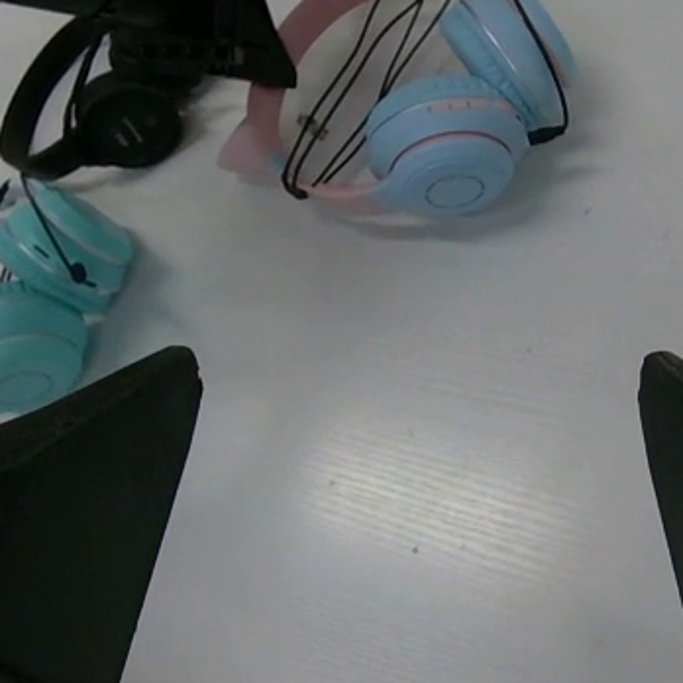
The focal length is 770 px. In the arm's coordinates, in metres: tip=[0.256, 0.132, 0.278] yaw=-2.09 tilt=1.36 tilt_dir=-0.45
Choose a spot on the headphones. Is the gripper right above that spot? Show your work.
Headphones: at (10, 340)
Going straight down, the gripper lands at: (595, 544)
Offset right in the picture ≈ -0.315 m
Offset up in the picture ≈ 0.109 m
Picture right, in the arm's axes = (cos(yaw), sin(yaw)) = (cos(-2.09), sin(-2.09)) = (-0.496, -0.868)
Picture up, in the arm's axes = (-sin(yaw), cos(yaw)) = (0.868, -0.496)
Move = offset right · picture right + offset up · picture up = -0.315 · (-0.496, -0.868) + 0.109 · (0.868, -0.496) = (0.251, 0.219) m
Target = tip + move = (0.256, 0.132) + (0.251, 0.219) = (0.507, 0.351) m
Distance to move = √(0.251² + 0.219²) = 0.333 m
Lined up (within 0.02 m)? 0.333 ≥ 0.02, so no
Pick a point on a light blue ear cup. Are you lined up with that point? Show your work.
Light blue ear cup: at (448, 140)
Going straight down, the gripper lands at: (595, 544)
Offset right in the picture ≈ -0.052 m
Offset up in the picture ≈ 0.194 m
Picture right, in the arm's axes = (cos(yaw), sin(yaw)) = (cos(-2.09), sin(-2.09)) = (-0.496, -0.868)
Picture up, in the arm's axes = (-sin(yaw), cos(yaw)) = (0.868, -0.496)
Move = offset right · picture right + offset up · picture up = -0.052 · (-0.496, -0.868) + 0.194 · (0.868, -0.496) = (0.194, -0.051) m
Target = tip + move = (0.256, 0.132) + (0.194, -0.051) = (0.450, 0.081) m
Distance to move = √(0.194² + (-0.051)²) = 0.201 m
Lined up (within 0.02 m)? 0.201 ≥ 0.02, so no
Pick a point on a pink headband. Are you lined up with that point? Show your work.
Pink headband: at (256, 154)
Going straight down, the gripper lands at: (595, 544)
Offset right in the picture ≈ -0.196 m
Offset up in the picture ≈ 0.243 m
Picture right, in the arm's axes = (cos(yaw), sin(yaw)) = (cos(-2.09), sin(-2.09)) = (-0.496, -0.868)
Picture up, in the arm's axes = (-sin(yaw), cos(yaw)) = (0.868, -0.496)
Move = offset right · picture right + offset up · picture up = -0.196 · (-0.496, -0.868) + 0.243 · (0.868, -0.496) = (0.308, 0.050) m
Target = tip + move = (0.256, 0.132) + (0.308, 0.050) = (0.564, 0.182) m
Distance to move = √(0.308² + 0.050²) = 0.312 m
Lined up (within 0.02 m)? 0.312 ≥ 0.02, so no
